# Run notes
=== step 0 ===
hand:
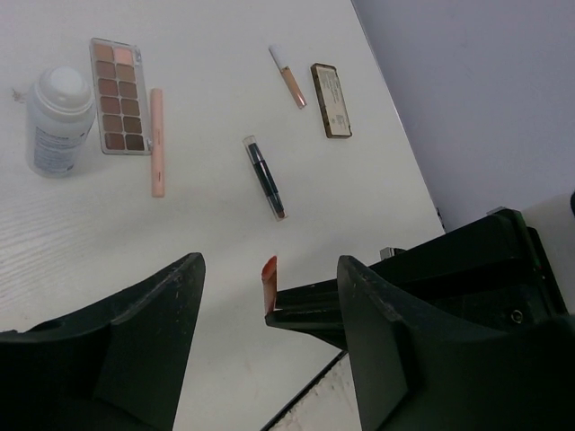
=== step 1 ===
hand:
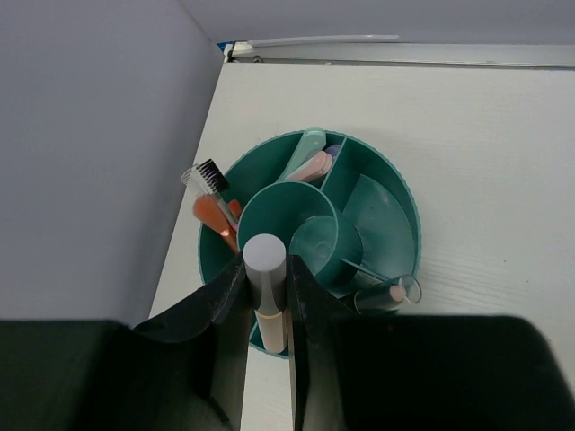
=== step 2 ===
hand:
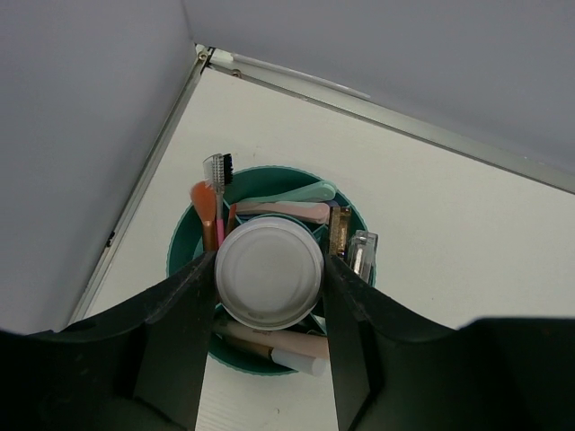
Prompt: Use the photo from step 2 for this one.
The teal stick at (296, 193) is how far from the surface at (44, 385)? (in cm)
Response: From the surface at (44, 385) to the teal stick at (296, 193) it is 23.7 centimetres.

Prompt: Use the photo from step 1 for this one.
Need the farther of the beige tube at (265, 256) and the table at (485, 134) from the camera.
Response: Looking at the beige tube at (265, 256) and the table at (485, 134), the one further back is the table.

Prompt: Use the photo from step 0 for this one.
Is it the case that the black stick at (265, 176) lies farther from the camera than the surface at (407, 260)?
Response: Yes.

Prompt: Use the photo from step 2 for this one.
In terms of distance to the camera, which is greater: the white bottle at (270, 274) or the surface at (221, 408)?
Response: Of the pair the white bottle at (270, 274) and the surface at (221, 408), the one farther out is the surface at (221, 408).

